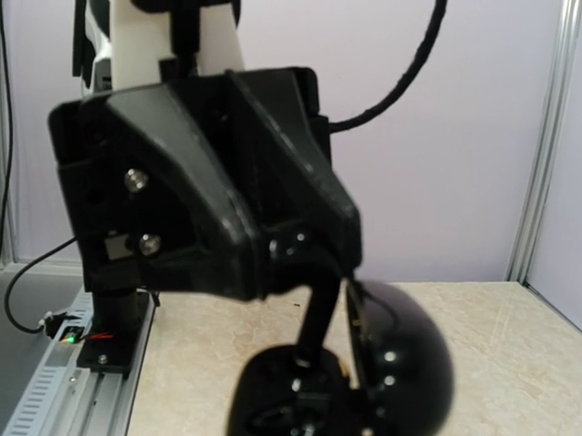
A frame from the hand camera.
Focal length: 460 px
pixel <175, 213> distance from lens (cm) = 13.9
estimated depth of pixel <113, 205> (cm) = 15.2
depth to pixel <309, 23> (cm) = 73.3
